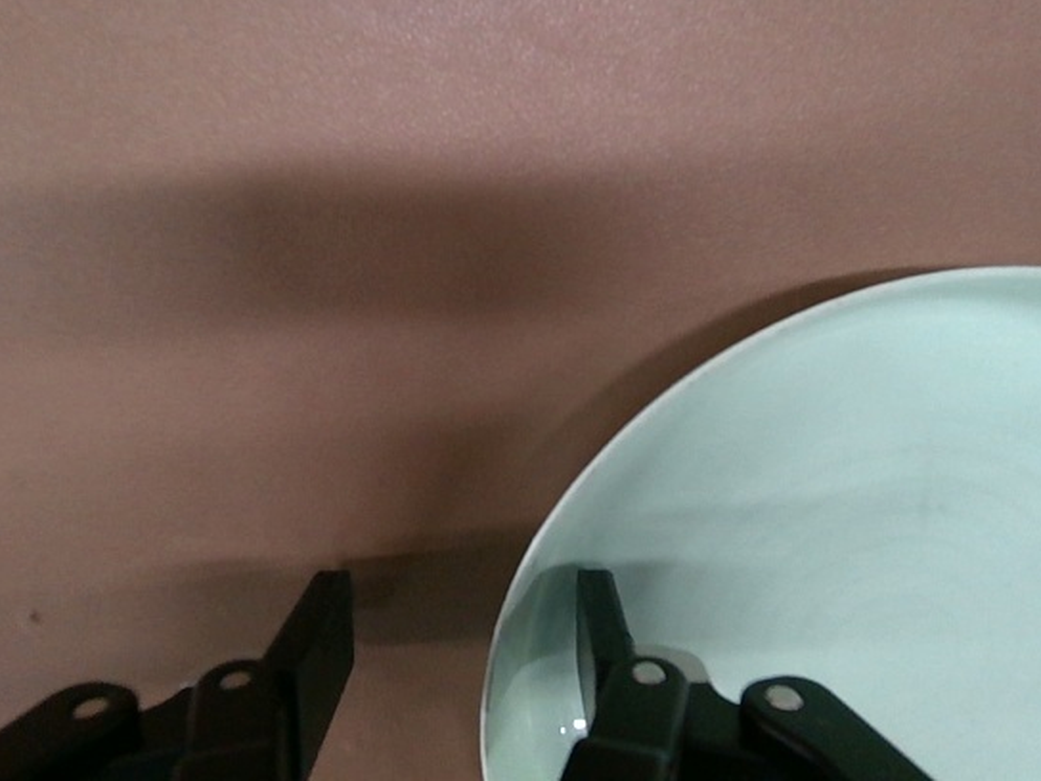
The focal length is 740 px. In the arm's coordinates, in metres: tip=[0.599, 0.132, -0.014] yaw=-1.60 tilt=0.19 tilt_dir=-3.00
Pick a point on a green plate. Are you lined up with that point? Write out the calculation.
Green plate: at (886, 492)
Where the gripper would land: (460, 610)
Offset right in the picture ≈ 0.087 m
Offset up in the picture ≈ 0.032 m
Picture right, in the arm's axes = (cos(yaw), sin(yaw)) = (cos(-1.60), sin(-1.60)) = (-0.029, -1.000)
Picture up, in the arm's axes = (-sin(yaw), cos(yaw)) = (1.000, -0.029)
Move = offset right · picture right + offset up · picture up = 0.087 · (-0.029, -1.000) + 0.032 · (1.000, -0.029) = (0.029, -0.088) m
Goal = tip + move = (0.599, 0.132) + (0.029, -0.088) = (0.628, 0.044) m
Distance to move = √(0.029² + (-0.088)²) = 0.093 m
Lined up (within 0.02 m)? 0.093 ≥ 0.02, so no
